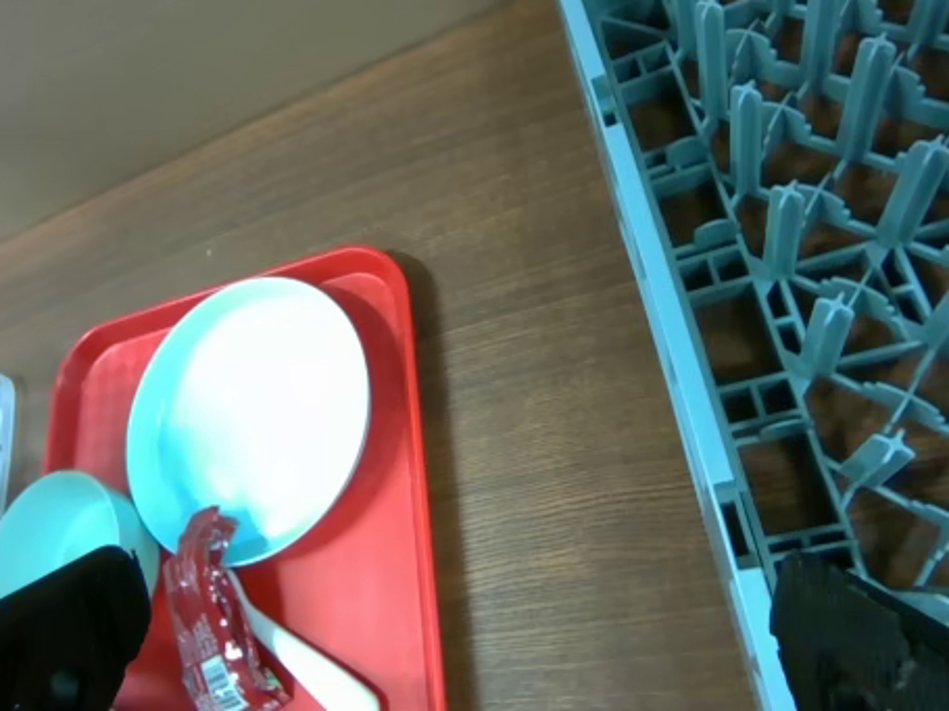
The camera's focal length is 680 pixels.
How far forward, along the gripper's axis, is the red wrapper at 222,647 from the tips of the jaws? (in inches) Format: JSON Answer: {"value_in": 7.5}
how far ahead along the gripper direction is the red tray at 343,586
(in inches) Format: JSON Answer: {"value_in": 8.5}
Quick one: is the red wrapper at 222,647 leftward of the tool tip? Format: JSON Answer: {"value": true}
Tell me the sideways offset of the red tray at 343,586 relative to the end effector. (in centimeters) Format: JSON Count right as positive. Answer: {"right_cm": -6.4}
